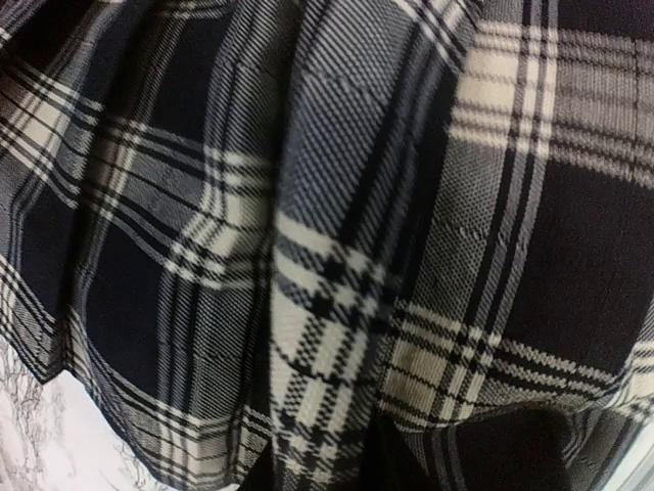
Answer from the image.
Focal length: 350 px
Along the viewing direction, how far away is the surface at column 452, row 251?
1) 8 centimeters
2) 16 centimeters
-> 1
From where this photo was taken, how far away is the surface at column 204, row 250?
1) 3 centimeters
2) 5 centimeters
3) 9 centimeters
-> 3
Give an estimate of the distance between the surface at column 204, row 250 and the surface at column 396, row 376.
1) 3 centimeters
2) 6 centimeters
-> 2
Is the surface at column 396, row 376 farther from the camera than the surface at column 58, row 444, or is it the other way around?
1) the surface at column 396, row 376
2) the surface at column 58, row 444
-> 2
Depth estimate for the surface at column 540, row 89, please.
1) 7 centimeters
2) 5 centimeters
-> 1
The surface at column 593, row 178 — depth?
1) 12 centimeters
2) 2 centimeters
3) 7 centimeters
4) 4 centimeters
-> 3
